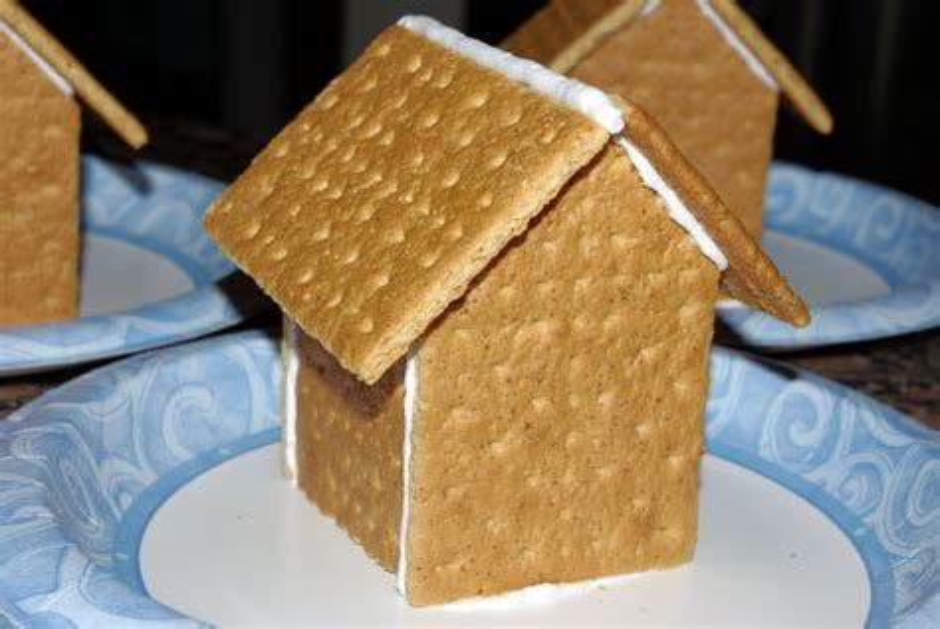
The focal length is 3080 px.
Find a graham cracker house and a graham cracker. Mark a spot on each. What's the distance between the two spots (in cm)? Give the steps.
Graham cracker house: pixel (490, 314), depth ≈ 63.5 cm
Graham cracker: pixel (566, 399), depth ≈ 65.4 cm
Offset in the image plane ≈ 2.4 cm
Depth offset = 65.4 - 63.5 = 1.9 cm
Straight-line distance = √(offset in the image plane² + depth offset²) = √(2.4² + 1.9²) = 3.1 cm
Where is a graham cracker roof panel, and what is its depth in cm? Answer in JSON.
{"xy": [395, 193], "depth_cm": 63.7}
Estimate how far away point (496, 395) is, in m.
0.644
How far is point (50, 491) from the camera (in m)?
0.655
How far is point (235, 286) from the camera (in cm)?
77.7
